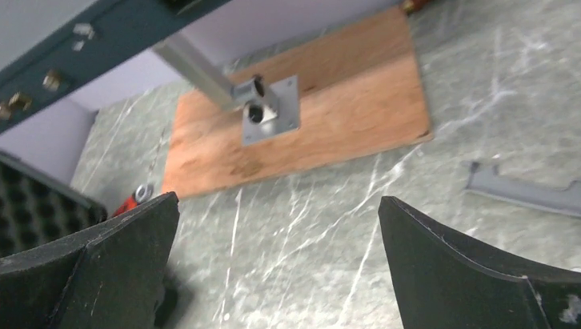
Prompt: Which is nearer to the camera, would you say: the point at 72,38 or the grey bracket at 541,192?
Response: The point at 72,38.

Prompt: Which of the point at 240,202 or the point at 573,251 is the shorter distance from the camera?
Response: The point at 573,251.

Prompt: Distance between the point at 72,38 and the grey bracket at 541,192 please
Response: 407 mm.

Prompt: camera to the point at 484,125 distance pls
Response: 379 mm.

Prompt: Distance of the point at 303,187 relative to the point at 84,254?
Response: 389 mm.

